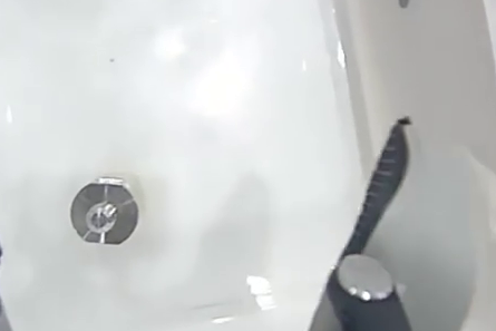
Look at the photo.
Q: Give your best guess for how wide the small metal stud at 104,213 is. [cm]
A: 2.5 cm
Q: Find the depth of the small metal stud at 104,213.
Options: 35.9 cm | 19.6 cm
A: 19.6 cm
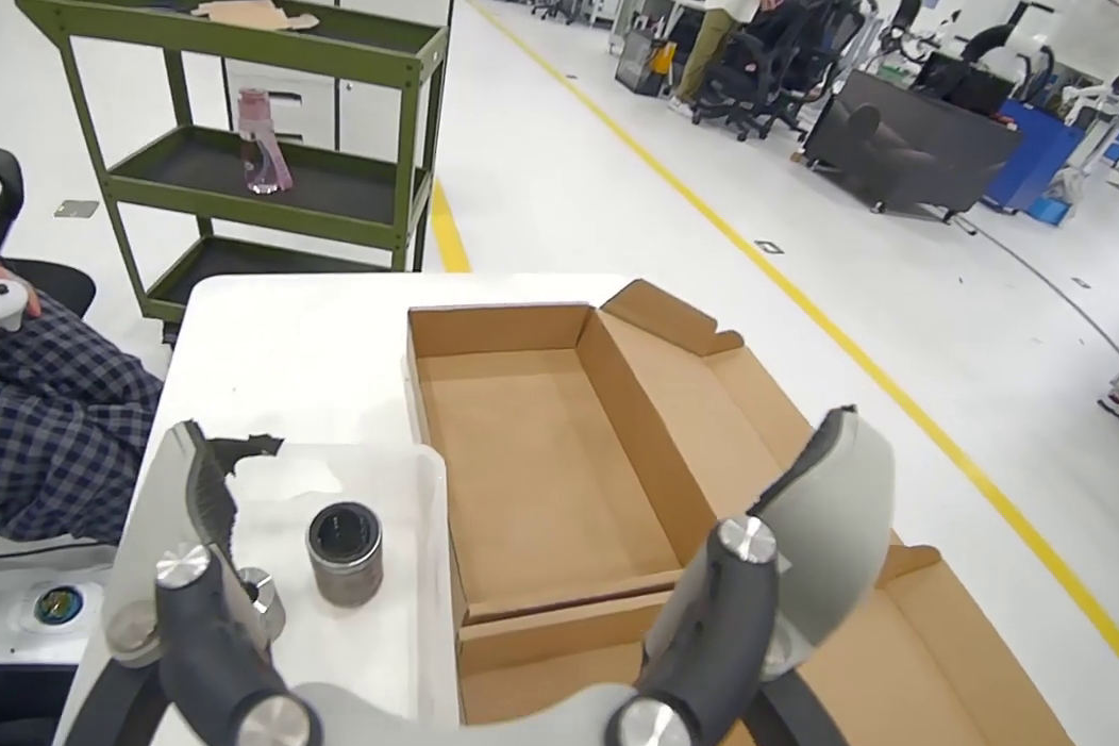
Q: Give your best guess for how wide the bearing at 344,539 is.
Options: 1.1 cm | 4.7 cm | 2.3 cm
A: 4.7 cm
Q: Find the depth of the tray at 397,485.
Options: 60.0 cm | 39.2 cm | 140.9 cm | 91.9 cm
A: 39.2 cm
